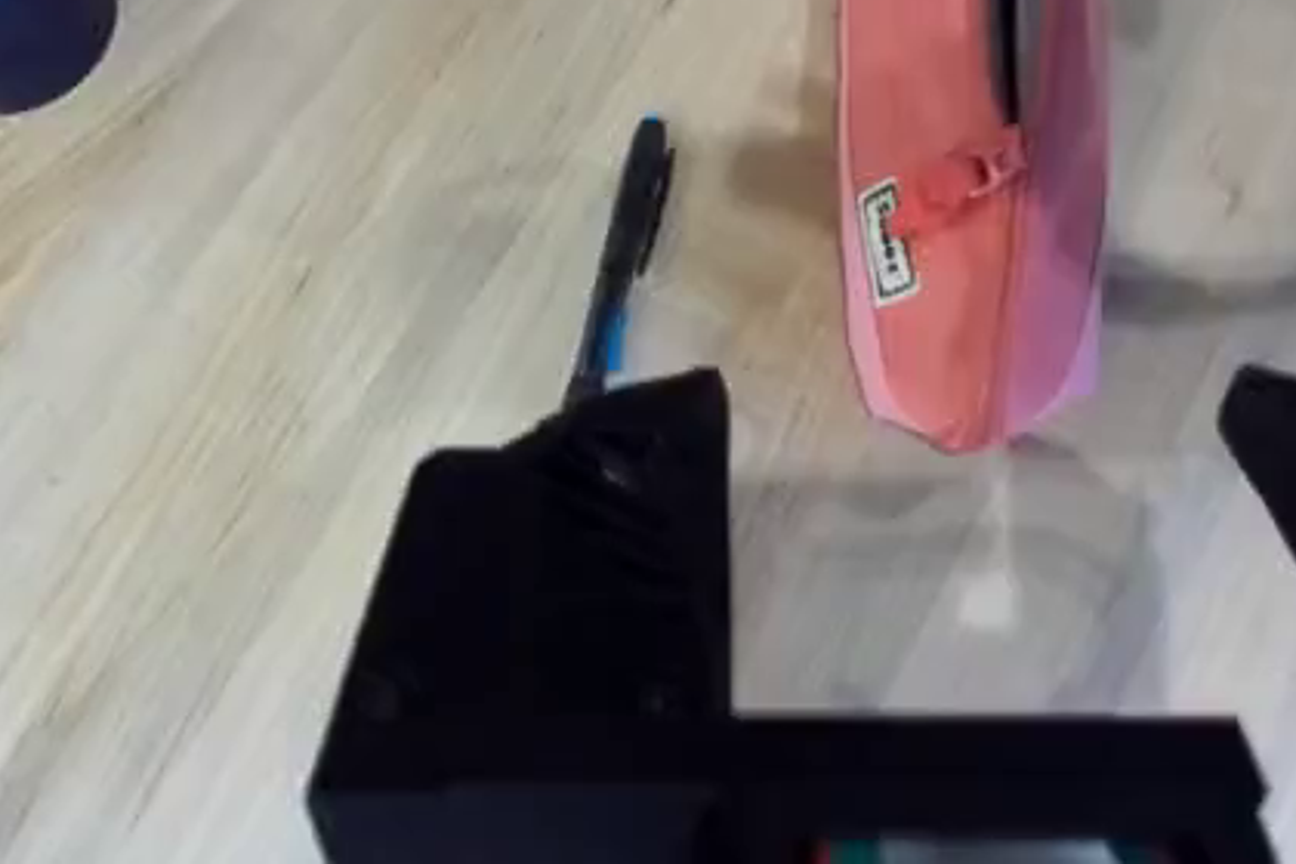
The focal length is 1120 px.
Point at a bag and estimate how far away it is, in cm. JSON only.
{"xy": [973, 103], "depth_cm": 30.9}
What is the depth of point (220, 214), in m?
0.392
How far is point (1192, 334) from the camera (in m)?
0.383
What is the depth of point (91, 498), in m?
0.369
